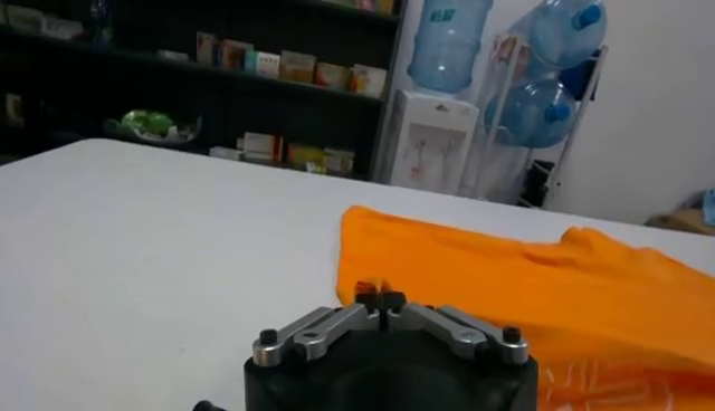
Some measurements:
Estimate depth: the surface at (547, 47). 1.37 m
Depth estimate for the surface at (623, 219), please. 2.06 m
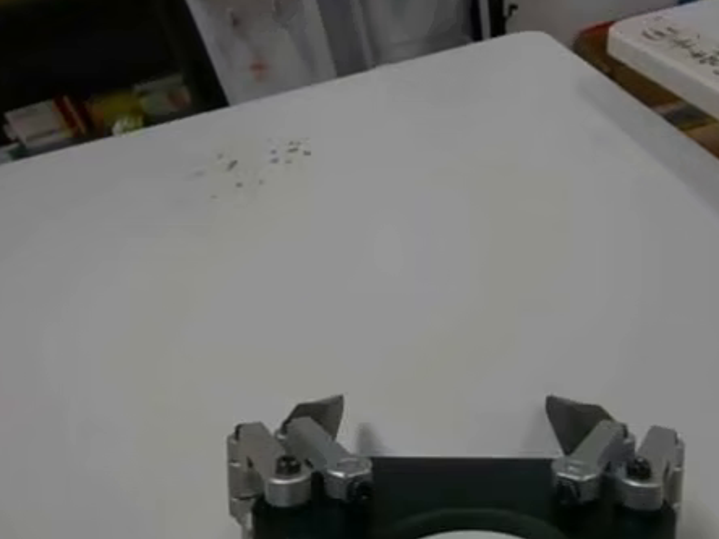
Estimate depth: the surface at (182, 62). 1.47 m
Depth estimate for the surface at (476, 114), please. 0.44 m
